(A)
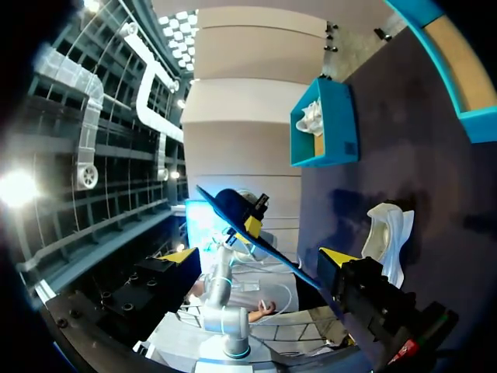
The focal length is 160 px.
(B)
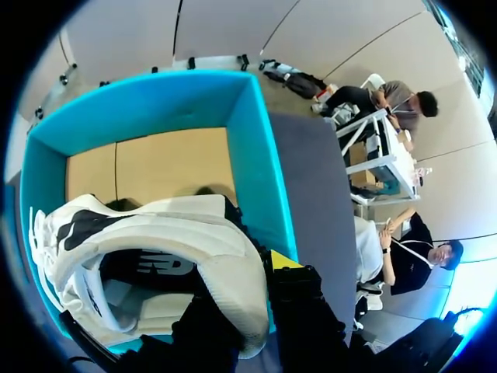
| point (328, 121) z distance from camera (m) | 0.42 |
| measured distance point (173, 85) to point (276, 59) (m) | 1.70 |
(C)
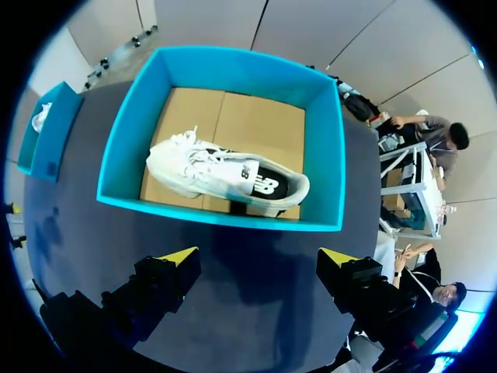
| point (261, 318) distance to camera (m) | 0.32 |
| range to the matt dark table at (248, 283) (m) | 0.32 |
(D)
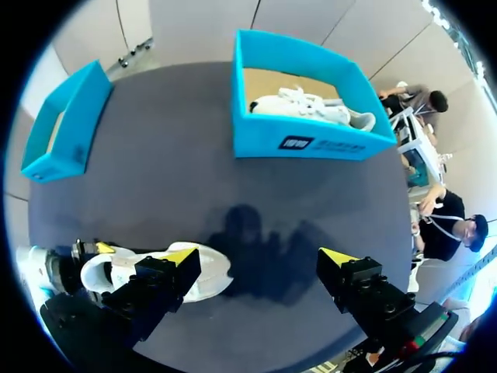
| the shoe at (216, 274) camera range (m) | 0.22 |
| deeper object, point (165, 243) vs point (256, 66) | point (256, 66) |
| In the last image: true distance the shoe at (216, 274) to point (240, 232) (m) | 0.10 |
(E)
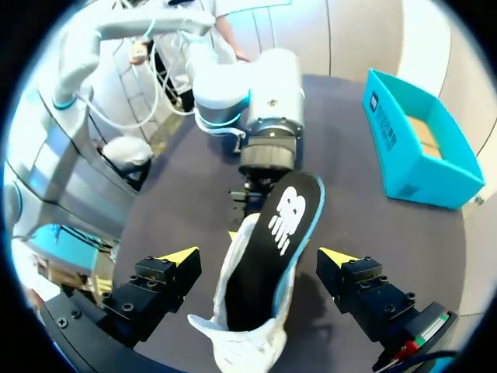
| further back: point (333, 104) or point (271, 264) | point (333, 104) |
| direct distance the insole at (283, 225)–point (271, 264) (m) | 0.04 |
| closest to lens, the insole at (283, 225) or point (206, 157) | insole at (283, 225) |
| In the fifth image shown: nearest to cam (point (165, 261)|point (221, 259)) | point (165, 261) |
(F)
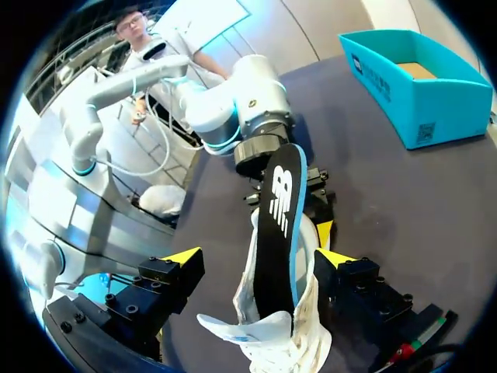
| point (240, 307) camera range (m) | 0.14 |
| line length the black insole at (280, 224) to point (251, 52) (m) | 1.93 |
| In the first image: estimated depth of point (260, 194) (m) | 2.17 |
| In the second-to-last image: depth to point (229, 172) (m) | 0.37 |
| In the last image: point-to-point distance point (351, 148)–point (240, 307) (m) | 0.31 |
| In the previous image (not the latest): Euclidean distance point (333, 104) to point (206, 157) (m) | 0.42 |
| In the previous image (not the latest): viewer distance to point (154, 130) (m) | 1.88 |
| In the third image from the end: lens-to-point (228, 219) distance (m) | 0.30 |
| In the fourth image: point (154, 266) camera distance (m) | 0.06 |
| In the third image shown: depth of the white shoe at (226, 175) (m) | 0.23 |
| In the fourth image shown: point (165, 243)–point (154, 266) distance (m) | 0.25 |
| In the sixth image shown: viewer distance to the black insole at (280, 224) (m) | 0.14 |
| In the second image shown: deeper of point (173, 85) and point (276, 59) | point (276, 59) |
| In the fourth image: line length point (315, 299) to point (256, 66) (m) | 0.63 |
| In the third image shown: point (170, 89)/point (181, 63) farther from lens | point (170, 89) |
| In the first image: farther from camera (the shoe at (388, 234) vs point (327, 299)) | point (327, 299) |
